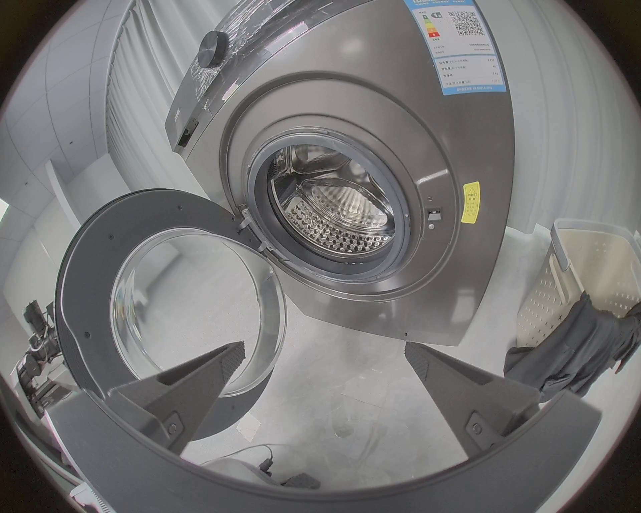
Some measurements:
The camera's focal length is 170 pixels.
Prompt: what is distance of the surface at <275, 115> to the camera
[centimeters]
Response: About 18.7 centimeters

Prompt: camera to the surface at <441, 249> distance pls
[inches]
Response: About 8.7 inches

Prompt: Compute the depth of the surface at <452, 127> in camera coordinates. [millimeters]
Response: About 116 millimeters

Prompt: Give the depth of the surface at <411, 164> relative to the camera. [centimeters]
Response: About 16.7 centimeters

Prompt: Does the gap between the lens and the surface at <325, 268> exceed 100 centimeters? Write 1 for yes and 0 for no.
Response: 0

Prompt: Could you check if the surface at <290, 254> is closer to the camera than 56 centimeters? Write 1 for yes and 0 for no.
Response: 1

